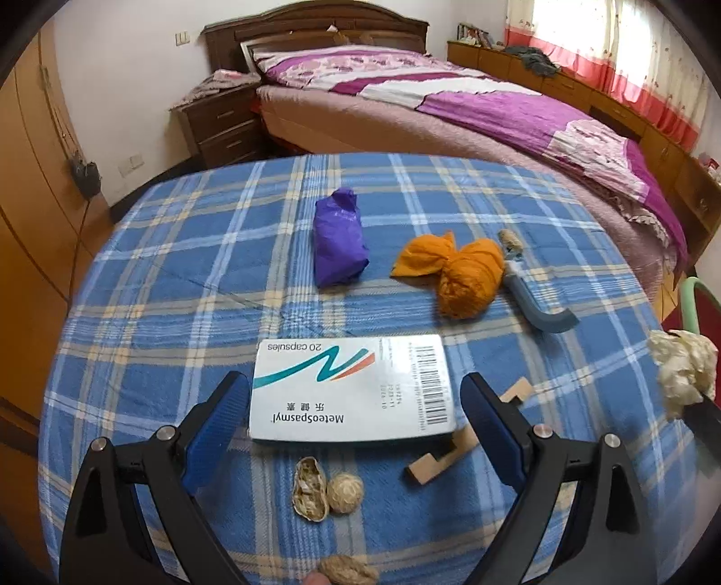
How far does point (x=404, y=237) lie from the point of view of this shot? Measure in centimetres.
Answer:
20 cm
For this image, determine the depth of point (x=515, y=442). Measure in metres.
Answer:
0.06 m
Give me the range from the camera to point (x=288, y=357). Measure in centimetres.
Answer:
12 cm
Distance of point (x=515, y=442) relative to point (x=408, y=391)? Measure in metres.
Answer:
0.05 m
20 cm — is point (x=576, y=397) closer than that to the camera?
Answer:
Yes
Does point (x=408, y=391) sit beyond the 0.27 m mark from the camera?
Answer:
No
